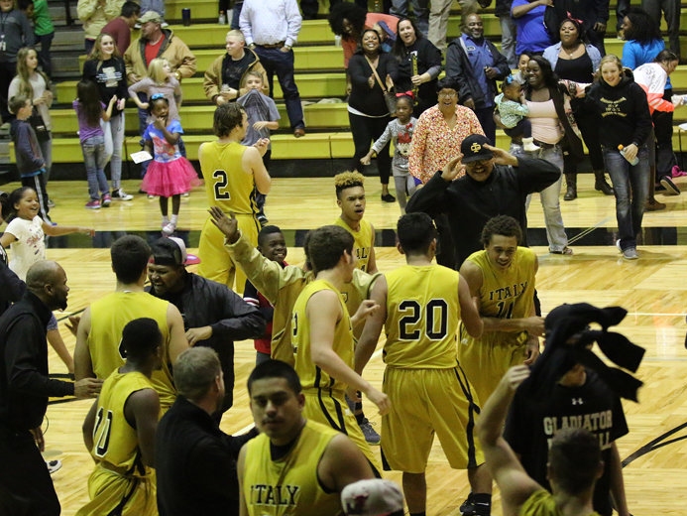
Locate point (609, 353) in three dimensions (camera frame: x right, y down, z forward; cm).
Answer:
(88, 32, 737)

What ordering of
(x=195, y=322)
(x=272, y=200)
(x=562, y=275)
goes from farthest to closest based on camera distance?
1. (x=272, y=200)
2. (x=562, y=275)
3. (x=195, y=322)

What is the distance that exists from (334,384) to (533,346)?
218 cm

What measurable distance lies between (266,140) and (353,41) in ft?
31.7

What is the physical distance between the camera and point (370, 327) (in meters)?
10.9

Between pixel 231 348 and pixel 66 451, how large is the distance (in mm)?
2490

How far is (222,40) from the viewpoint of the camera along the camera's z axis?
121 ft

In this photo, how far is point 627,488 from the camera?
12.1 m

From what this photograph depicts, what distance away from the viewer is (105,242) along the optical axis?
26381 millimetres

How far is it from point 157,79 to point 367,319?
20.4 meters

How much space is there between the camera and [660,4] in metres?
31.3

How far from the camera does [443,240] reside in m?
17.3

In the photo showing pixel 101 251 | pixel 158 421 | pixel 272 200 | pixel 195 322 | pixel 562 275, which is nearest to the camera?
pixel 158 421

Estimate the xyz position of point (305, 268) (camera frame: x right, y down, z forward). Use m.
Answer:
(-0.21, 0.06, 12.21)

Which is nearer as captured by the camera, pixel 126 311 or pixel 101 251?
pixel 126 311

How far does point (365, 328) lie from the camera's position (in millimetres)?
10931

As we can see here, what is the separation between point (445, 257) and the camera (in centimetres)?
1683

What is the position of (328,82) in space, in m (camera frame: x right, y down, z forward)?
(-0.23, -2.76, 35.15)

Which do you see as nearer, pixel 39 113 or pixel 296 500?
pixel 296 500

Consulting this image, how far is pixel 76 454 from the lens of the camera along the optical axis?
46.3ft

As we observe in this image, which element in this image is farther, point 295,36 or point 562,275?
point 295,36

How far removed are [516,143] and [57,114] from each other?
47.8 ft

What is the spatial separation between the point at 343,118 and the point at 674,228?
34.9 ft
